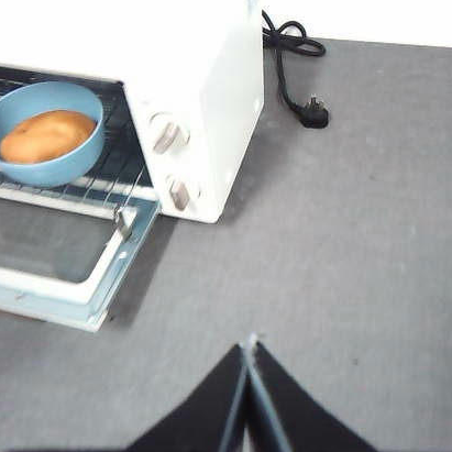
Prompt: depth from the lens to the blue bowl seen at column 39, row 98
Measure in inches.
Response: 19.7 in

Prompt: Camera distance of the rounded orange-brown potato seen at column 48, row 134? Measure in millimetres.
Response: 464 mm

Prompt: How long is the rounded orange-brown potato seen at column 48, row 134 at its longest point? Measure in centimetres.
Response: 8.8 cm

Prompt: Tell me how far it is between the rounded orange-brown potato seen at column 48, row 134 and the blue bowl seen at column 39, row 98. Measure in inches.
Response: 2.5 in

